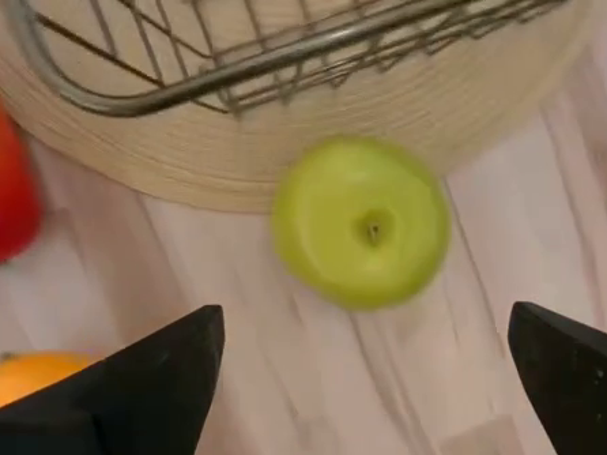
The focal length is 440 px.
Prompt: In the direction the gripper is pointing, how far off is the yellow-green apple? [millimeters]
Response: Still 72 millimeters.

